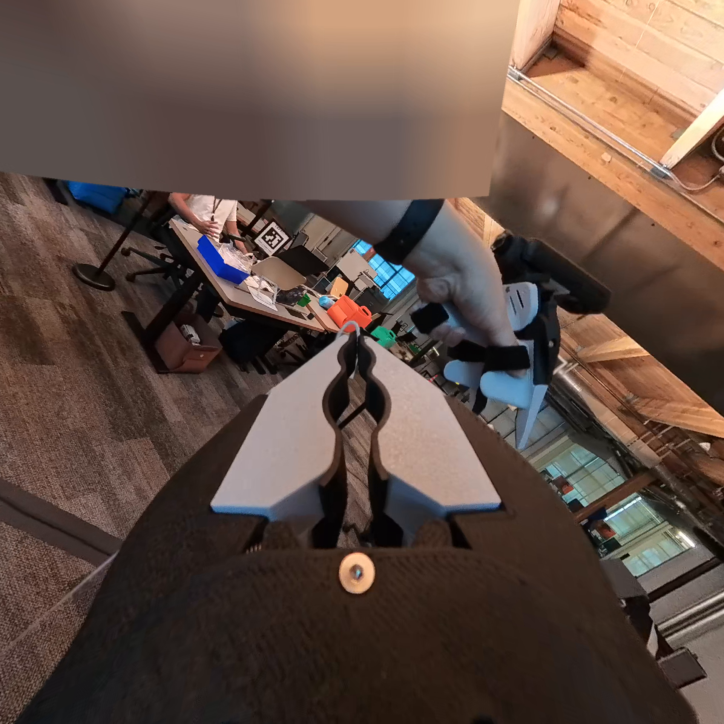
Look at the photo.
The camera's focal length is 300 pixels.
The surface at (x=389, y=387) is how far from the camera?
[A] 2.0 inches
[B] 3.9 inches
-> [B] 3.9 inches
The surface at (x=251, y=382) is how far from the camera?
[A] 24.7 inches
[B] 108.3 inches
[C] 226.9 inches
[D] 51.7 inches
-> [B] 108.3 inches
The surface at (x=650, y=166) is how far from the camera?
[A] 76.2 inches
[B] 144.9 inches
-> [A] 76.2 inches
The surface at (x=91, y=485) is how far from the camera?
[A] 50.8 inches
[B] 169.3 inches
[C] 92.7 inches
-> [A] 50.8 inches
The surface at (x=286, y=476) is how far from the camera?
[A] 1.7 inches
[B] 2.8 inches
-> [B] 2.8 inches
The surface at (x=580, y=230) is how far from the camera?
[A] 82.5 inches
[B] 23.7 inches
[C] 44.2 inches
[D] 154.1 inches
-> [A] 82.5 inches
